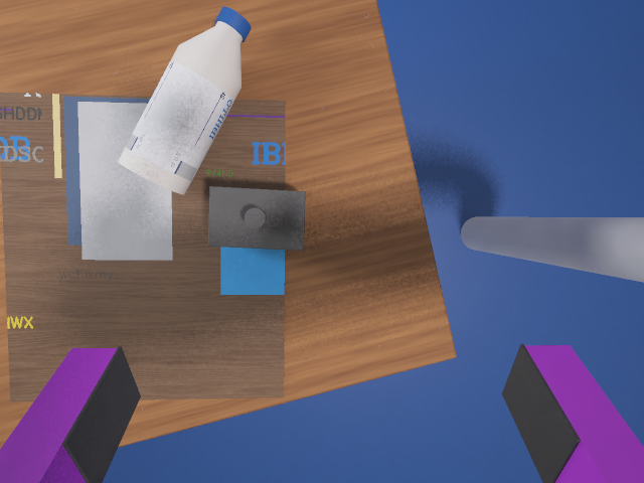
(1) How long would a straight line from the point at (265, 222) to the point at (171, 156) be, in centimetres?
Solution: 10.2
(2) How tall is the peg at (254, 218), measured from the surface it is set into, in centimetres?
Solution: 2.0
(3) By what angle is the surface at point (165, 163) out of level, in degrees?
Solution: 27
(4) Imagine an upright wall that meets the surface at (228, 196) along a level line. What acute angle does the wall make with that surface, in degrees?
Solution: 90
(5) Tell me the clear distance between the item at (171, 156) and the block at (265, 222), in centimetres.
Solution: 2.6
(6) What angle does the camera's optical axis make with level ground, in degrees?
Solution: 85
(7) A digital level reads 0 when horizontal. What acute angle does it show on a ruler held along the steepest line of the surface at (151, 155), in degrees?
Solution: 3
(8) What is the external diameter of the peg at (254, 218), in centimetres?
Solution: 1.7
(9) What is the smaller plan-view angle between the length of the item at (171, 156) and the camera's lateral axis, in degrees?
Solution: 61
